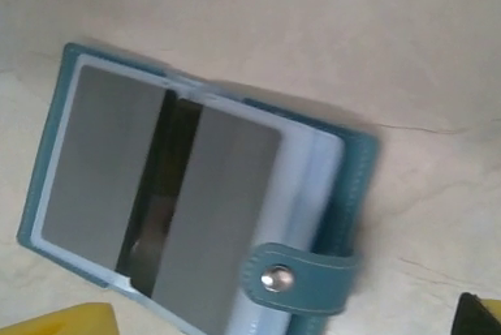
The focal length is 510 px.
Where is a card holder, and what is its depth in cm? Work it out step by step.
Location: (195, 198)
Endpoints: (160, 315), (231, 95)
Span in pixels = √((231 − 160)² + (315 − 95)²) = 231 px
Physical span ≈ 9.8 cm
Distance = focal length × physical span / span in pixels = 510 × 9.8 / 231 = 21.6 cm
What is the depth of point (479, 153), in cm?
17.7
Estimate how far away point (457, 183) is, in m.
0.18
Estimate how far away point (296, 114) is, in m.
0.20
